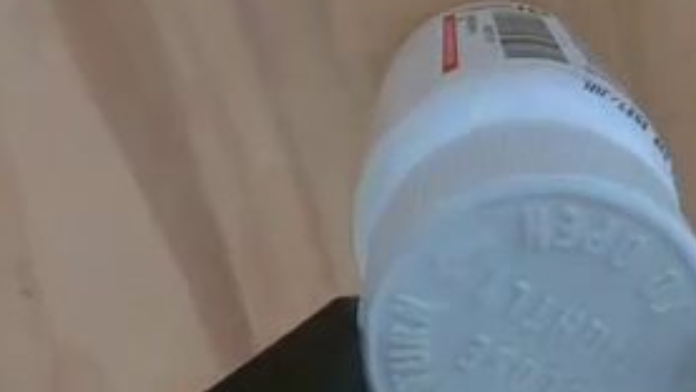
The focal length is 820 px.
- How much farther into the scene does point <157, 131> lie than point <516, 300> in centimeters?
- 14.3 cm.
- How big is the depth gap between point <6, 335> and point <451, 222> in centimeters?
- 16.8 cm.
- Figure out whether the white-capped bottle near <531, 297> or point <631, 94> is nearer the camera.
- The white-capped bottle near <531, 297>.
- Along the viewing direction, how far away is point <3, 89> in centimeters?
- 23.0 cm.
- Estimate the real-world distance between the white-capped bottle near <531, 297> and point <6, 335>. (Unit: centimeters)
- 20.7 cm.
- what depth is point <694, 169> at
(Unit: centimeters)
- 18.9 cm.
